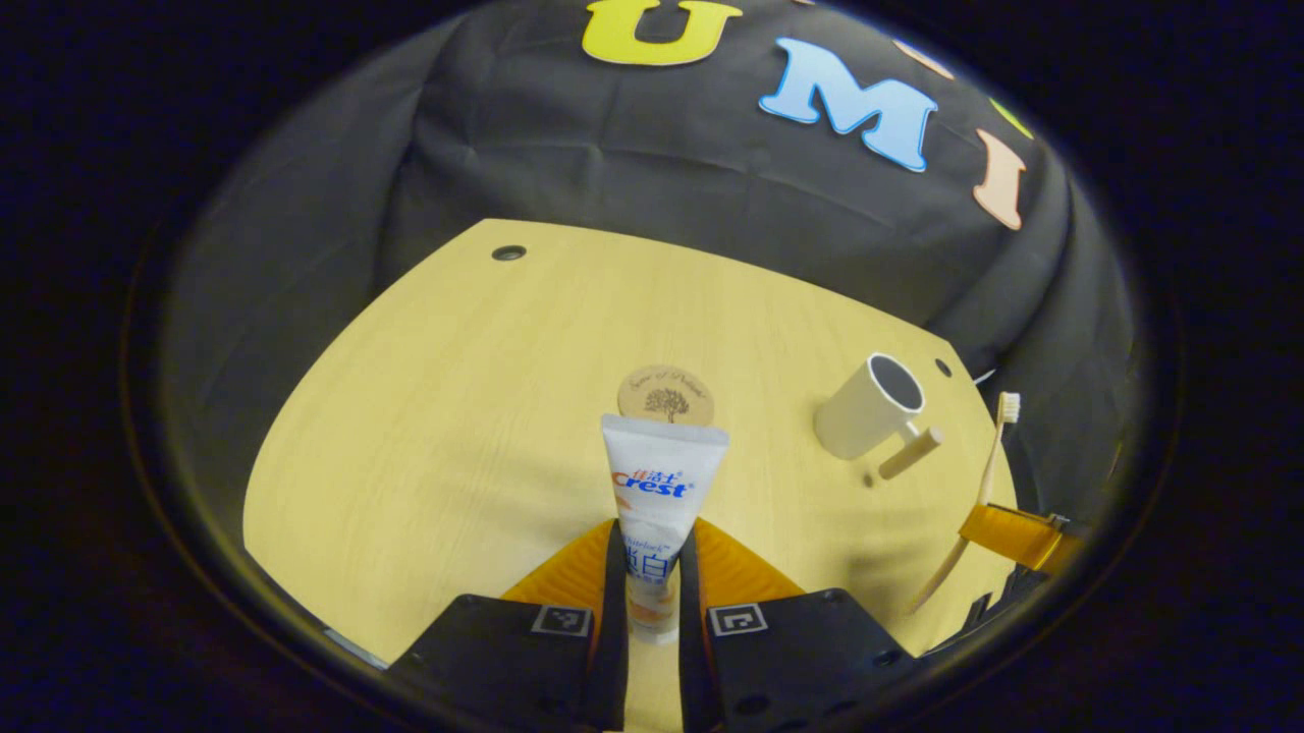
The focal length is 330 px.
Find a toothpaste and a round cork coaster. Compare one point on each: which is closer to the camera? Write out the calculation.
Toothpaste: at (663, 456), depth ~ 9.5 cm
Round cork coaster: at (663, 395), depth ~ 35.9 cm
Compare the depths: 9.5 < 35.9
Answer: toothpaste
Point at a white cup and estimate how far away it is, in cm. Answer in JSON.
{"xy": [871, 410], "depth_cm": 27.9}
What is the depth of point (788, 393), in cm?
40.1
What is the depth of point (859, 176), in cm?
49.1
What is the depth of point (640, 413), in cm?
33.4
